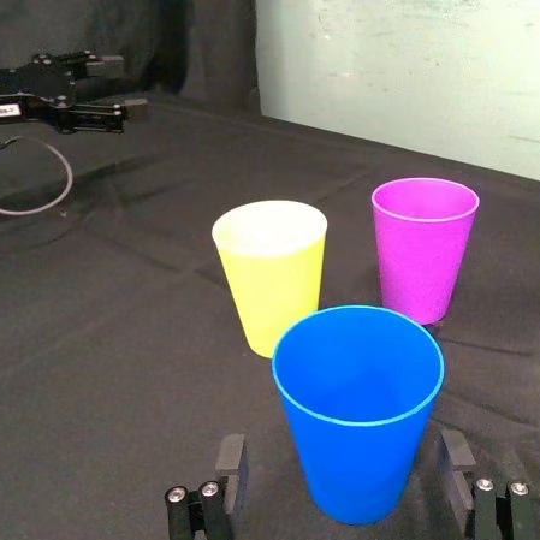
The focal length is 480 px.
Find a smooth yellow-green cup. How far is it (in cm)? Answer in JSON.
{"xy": [268, 241], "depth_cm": 29.5}
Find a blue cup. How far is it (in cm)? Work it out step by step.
Pixel: (357, 369)
Edges: (340, 307), (399, 497)
Size in pixels = √((399 - 340)² + (497 - 307)²) = 199 px
Real size ≈ 8.5 cm
Distance from the camera = focal length × real size / size in pixels = 480 × 8.5 / 199 = 20.5 cm
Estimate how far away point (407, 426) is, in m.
0.162
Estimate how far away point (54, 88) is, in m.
0.395
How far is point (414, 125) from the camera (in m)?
0.862
